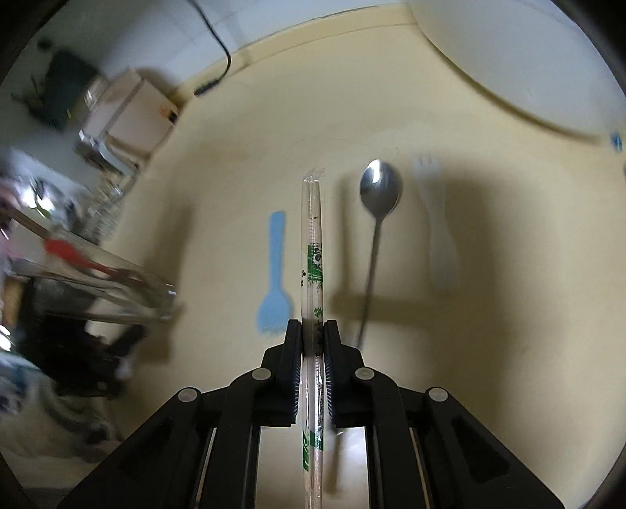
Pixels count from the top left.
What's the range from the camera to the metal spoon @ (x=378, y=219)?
Maybe 17.7 centimeters.
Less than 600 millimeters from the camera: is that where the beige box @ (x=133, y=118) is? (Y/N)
Y
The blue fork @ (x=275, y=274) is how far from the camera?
20.0 centimeters, roughly.
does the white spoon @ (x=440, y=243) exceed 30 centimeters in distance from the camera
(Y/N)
N
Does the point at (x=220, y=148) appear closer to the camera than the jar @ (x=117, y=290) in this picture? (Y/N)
N
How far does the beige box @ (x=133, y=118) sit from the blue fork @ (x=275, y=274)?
Just about 44.8 centimeters.
